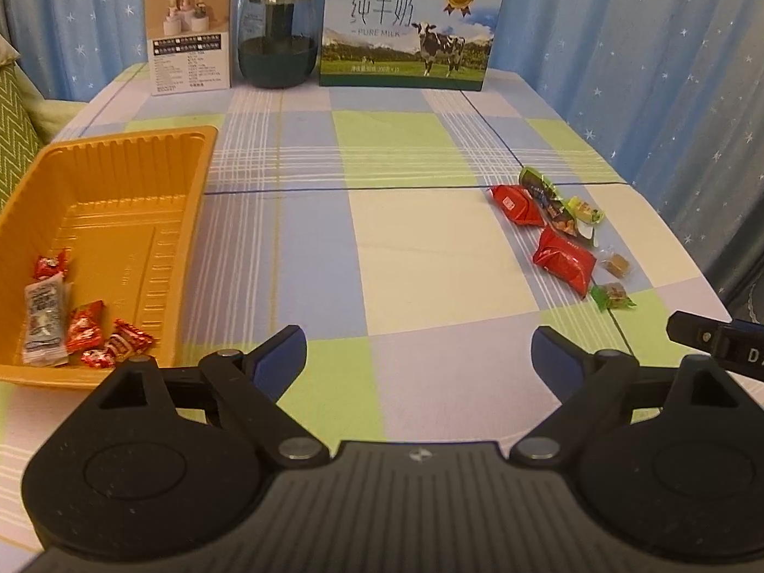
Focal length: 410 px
<question>Which is physically smaller: the red snack packet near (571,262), or the white box near (189,4)?
(A) the red snack packet
(B) the white box</question>
<answer>A</answer>
<question>Is the white box near (189,4) on the right-hand or left-hand side of the red snack packet in this picture?
(A) left
(B) right</question>
<answer>A</answer>
<question>The orange tray near (122,198) doesn't move. Which way, right or left, does the red snack packet need to travel in the image to reach it?
(A) right
(B) left</question>
<answer>B</answer>
<question>in the photo, does the red snack packet have to go down or up to get to the white box near (189,4)?
(A) down
(B) up</question>
<answer>B</answer>
